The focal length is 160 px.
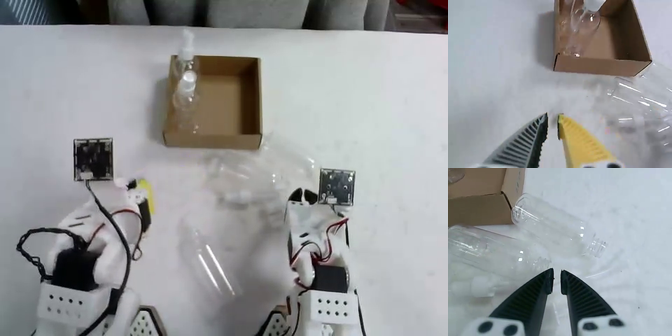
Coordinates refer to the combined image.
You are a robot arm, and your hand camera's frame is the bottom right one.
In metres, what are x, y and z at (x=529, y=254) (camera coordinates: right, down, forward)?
(-0.040, 0.003, 0.189)

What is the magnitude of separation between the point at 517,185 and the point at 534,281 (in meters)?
0.149

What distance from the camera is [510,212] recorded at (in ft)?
0.622

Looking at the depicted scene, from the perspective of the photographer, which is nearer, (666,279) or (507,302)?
(507,302)

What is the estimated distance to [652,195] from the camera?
0.228m

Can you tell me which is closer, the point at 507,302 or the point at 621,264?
the point at 507,302

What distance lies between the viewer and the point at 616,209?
0.218 meters

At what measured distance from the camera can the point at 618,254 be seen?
18.6cm

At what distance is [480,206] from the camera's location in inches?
7.03

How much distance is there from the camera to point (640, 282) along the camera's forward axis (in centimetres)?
17.2

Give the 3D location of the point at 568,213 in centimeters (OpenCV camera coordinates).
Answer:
(0.8, -5.2, 21.5)

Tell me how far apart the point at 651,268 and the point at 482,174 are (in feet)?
0.888

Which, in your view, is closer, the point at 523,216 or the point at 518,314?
the point at 518,314

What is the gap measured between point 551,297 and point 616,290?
0.069 metres

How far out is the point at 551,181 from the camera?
0.791 ft

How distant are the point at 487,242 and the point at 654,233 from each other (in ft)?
0.682

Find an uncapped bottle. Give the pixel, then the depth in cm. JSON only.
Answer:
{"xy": [553, 227], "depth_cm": 20.6}

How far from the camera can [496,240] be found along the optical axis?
198 mm
